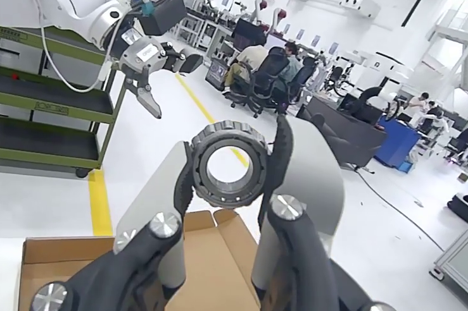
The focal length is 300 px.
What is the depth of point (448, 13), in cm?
554.6
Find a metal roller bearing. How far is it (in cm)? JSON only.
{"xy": [229, 133], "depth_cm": 12.0}
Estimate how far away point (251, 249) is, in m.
0.67
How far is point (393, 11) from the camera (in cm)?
598.0
